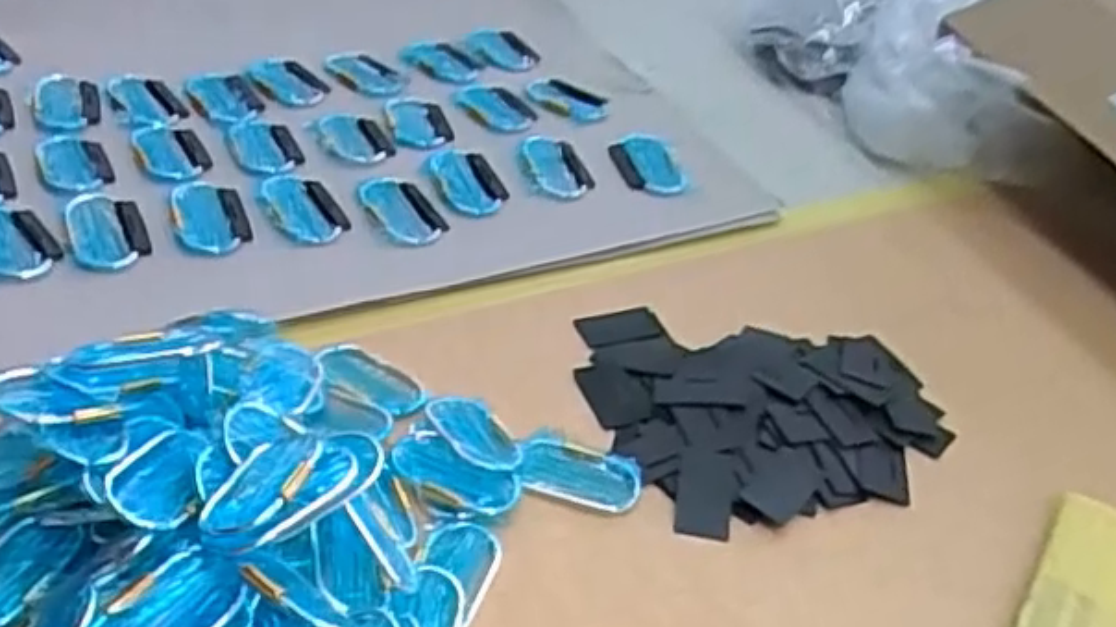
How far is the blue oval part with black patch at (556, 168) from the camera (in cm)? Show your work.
Edge pixels: (521, 170), (588, 170)
Actual span ≈ 4.0 cm
Span in pixels = 588 - 521 = 67 px
Focal length ≈ 1050 px
Depth = focal length × actual span / span in pixels = 1050 × 4.0 / 67 = 62.7 cm
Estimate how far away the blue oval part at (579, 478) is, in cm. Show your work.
Edge pixels: (518, 446), (642, 487)
Actual span ≈ 5.8 cm
Span in pixels = √((642 - 518)² + (487 - 446)²) = 131 px
Depth = focal length × actual span / span in pixels = 1050 × 5.8 / 131 = 46.5 cm
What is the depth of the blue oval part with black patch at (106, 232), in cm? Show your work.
Edge pixels: (64, 231), (147, 231)
Actual span ≈ 4.2 cm
Span in pixels = 147 - 64 = 83 px
Depth = focal length × actual span / span in pixels = 1050 × 4.2 / 83 = 53.1 cm
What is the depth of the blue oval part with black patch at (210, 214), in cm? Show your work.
Edge pixels: (170, 219), (248, 219)
Actual span ≈ 4.1 cm
Span in pixels = 248 - 170 = 78 px
Depth = focal length × actual span / span in pixels = 1050 × 4.1 / 78 = 55.2 cm
